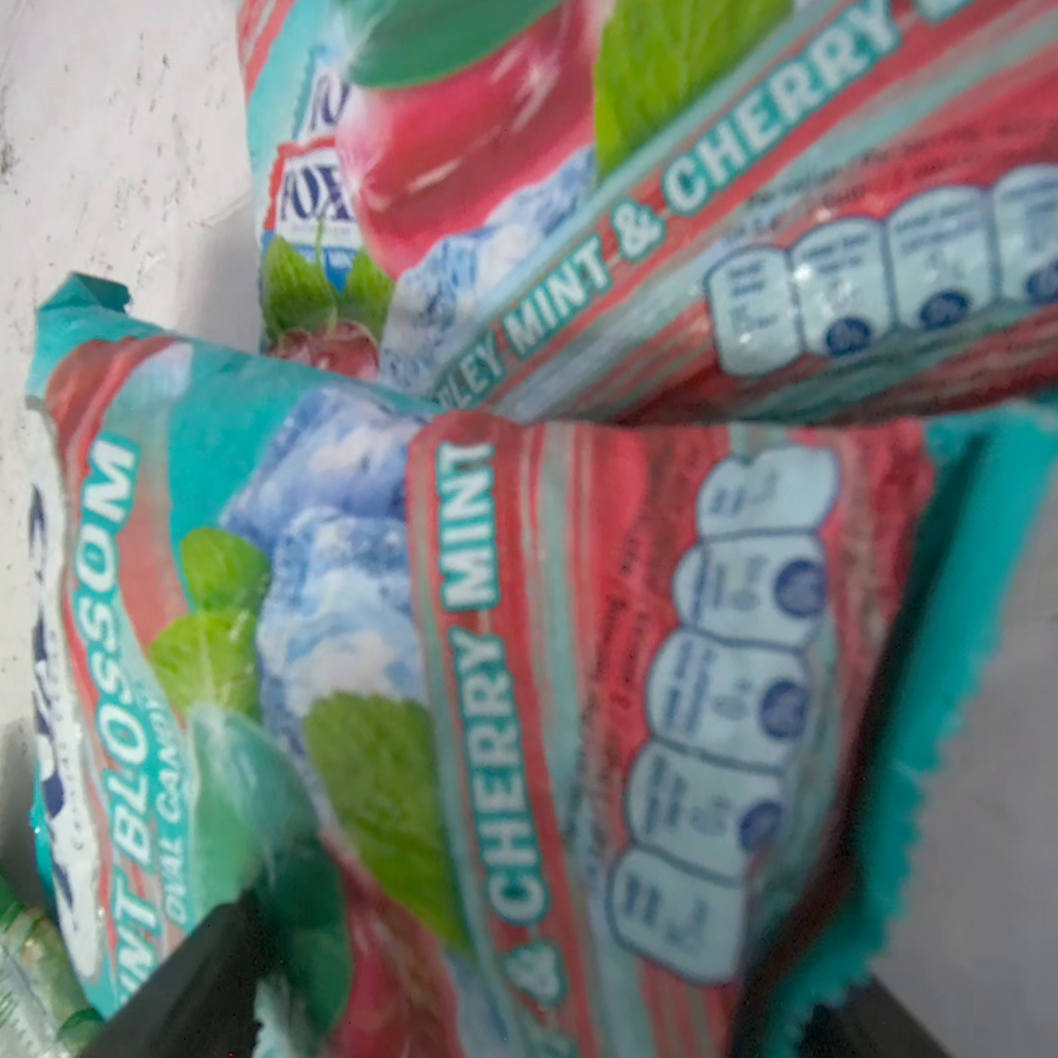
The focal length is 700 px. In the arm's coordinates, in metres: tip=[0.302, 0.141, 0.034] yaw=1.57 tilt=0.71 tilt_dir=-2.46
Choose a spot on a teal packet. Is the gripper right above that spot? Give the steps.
Teal packet: at (527, 693)
Going straight down, the gripper lands at: (501, 934)
Error right in the image ≈ 0.020 m
Error up in the image ≈ 0.035 m
Image right, in the arm's axes = (cos(yaw), sin(yaw)) = (cos(1.57), sin(1.57)) = (0.001, 1.000)
Image up, in the arm's axes = (-sin(yaw), cos(yaw)) = (-1.000, 0.001)
Move = error right × image right + error up × image up = 0.020 × (0.001, 1.000) + 0.035 × (-1.000, 0.001) = (-0.035, 0.020) m
Goal = tip + move = (0.302, 0.141) + (-0.035, 0.020) = (0.267, 0.161) m
Length of the move = √((-0.035)² + 0.020²) = 0.040 m
Lined up (within 0.02 m)? 0.040 ≥ 0.02, so no
